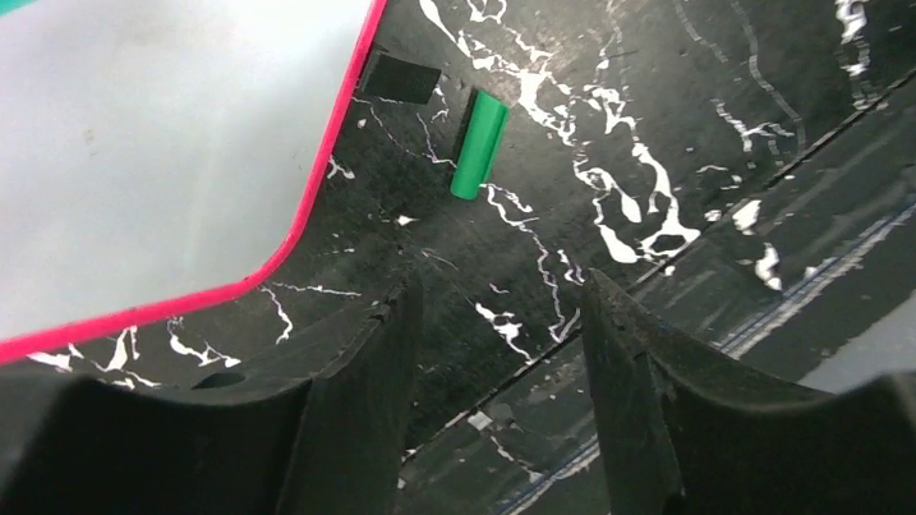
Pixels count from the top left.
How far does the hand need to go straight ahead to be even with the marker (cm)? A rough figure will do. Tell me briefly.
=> 8 cm from the fingertips.
